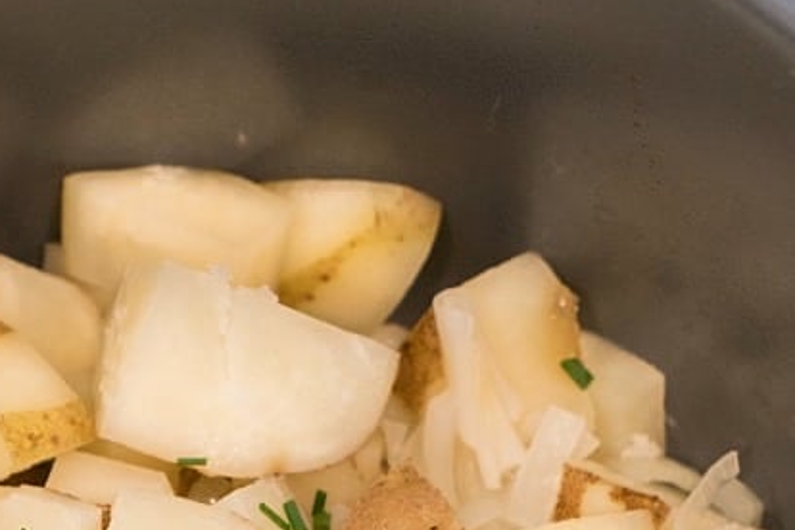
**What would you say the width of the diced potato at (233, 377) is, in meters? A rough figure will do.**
0.03

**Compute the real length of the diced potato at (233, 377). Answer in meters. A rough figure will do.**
0.05

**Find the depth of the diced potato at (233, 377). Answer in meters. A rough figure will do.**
0.50

